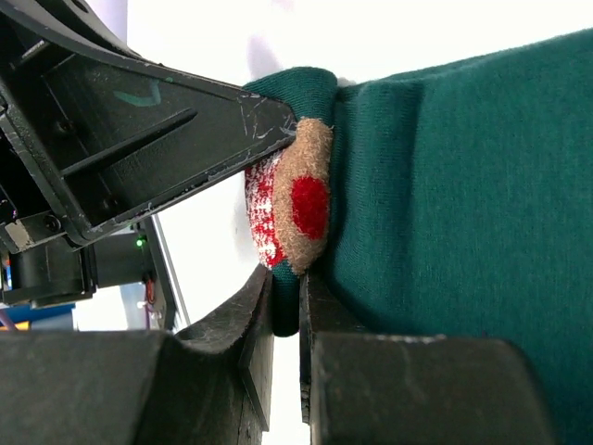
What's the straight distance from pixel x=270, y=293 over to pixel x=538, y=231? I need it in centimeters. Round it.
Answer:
7 centimeters
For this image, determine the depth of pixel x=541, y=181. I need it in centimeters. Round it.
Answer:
7 centimeters
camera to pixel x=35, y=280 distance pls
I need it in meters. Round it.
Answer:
0.36 meters
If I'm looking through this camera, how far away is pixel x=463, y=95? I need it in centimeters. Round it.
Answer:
8 centimeters
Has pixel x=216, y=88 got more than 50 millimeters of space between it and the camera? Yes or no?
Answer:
Yes
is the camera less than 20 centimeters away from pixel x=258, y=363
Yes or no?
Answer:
Yes
